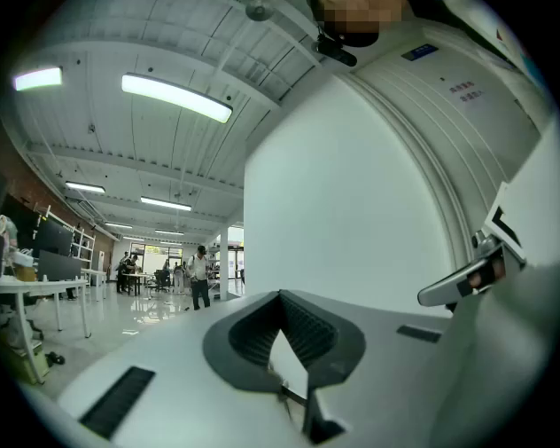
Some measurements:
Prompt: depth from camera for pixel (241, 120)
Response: 1.61 metres

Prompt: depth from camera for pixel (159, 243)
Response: 4.42 metres

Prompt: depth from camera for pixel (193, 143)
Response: 1.81 metres

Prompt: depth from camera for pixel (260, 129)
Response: 1.60 metres

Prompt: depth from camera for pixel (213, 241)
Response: 4.87 metres

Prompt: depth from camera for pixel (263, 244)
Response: 1.09 metres

